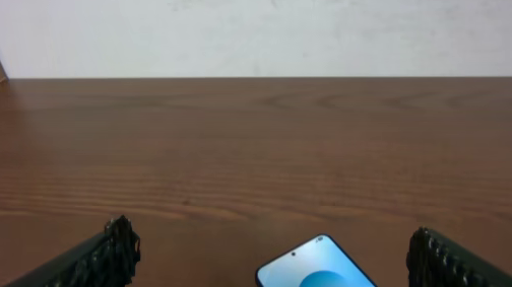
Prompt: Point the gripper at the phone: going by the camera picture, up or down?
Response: Down

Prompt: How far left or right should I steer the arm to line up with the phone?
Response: Right 1.2 in

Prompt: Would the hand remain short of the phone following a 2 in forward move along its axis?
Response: Yes

